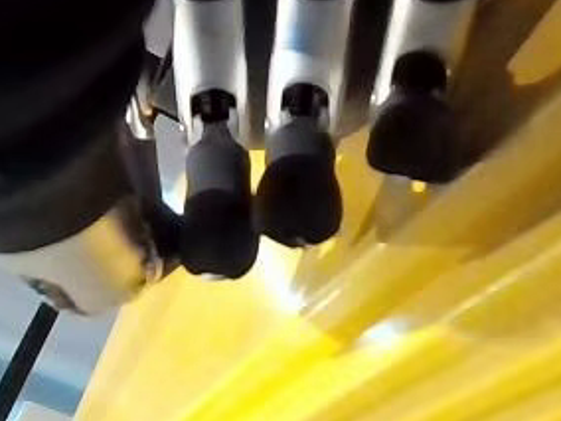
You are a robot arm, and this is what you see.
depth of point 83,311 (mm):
97
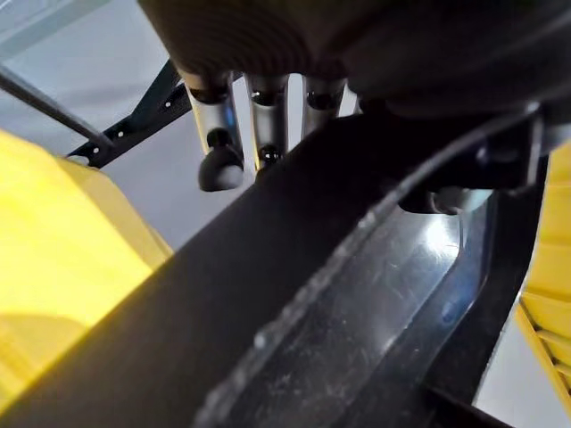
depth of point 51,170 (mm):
322
